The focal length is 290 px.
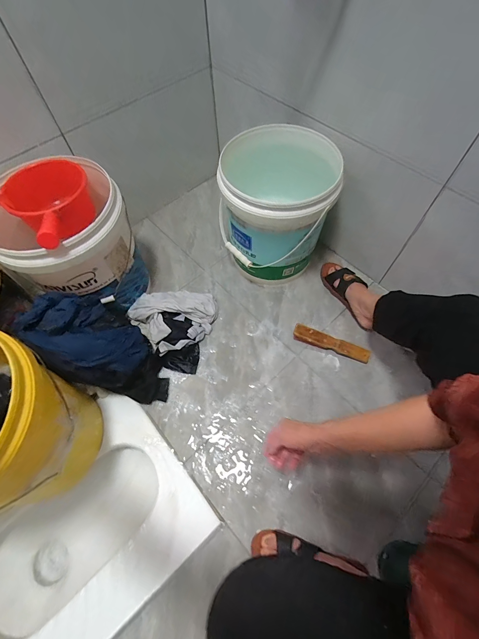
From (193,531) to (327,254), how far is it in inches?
33.08

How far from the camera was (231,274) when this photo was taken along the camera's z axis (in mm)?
942

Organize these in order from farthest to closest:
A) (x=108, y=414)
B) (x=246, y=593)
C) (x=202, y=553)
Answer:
(x=108, y=414) → (x=202, y=553) → (x=246, y=593)

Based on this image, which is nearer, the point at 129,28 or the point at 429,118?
the point at 429,118

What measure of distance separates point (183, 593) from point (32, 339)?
611 mm

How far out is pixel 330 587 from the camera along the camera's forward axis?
0.338 metres

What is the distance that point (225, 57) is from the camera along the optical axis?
767 mm

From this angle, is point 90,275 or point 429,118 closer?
point 429,118

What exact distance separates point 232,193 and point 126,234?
0.878 ft

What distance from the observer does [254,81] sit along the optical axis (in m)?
0.758

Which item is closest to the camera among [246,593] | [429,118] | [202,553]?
[246,593]

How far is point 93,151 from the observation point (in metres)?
0.973

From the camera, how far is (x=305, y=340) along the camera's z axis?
816 millimetres

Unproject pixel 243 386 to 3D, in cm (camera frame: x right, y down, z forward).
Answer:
(1.1, 17.4, 77.0)

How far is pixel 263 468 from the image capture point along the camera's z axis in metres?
0.685

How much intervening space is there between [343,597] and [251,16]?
99.8 cm

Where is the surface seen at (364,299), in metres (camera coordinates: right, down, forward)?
(0.344, -0.056, 0.807)

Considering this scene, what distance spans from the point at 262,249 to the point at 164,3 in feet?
2.160

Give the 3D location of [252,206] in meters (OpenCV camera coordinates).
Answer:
(0.029, -0.247, 0.644)

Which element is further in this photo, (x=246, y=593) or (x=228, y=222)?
(x=228, y=222)

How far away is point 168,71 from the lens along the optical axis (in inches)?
34.04

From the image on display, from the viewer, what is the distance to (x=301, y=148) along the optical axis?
0.738 metres

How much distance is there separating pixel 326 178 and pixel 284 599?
0.842 metres
